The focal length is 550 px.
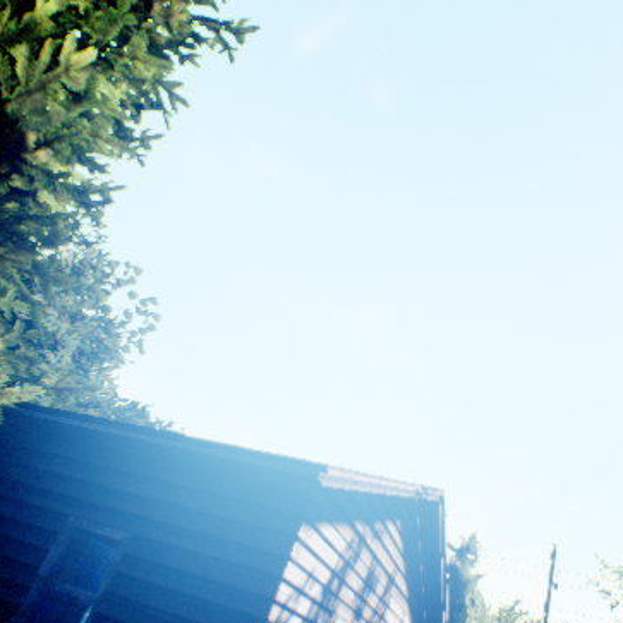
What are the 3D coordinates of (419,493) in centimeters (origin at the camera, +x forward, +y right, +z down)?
(912, 191, 323)

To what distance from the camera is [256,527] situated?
6.23 m

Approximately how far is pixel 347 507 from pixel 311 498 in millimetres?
1365

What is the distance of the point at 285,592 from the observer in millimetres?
5841

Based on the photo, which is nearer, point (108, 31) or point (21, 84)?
point (21, 84)

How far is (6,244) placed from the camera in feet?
21.7

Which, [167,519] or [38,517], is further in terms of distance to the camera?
[38,517]

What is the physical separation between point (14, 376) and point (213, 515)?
376 cm

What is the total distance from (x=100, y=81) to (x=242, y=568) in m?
6.94

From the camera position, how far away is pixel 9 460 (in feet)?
24.6

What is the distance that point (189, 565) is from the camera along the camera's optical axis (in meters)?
6.18

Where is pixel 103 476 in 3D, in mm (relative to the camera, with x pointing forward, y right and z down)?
(7371, -2746, 2265)

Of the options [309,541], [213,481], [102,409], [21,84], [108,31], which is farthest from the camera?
[102,409]

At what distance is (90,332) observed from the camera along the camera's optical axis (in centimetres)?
3260

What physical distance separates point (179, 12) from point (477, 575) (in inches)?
3061

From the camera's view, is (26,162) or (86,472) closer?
(86,472)

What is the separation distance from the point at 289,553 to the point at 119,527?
2311 mm

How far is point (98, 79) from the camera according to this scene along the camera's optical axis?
8566mm

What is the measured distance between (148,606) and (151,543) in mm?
741

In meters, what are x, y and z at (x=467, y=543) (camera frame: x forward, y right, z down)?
(73.65, 22.62, 33.79)

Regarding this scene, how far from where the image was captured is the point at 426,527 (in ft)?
38.2

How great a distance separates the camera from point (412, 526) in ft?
36.7

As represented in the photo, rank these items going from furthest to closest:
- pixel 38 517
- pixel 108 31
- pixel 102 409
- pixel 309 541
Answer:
pixel 102 409
pixel 108 31
pixel 38 517
pixel 309 541
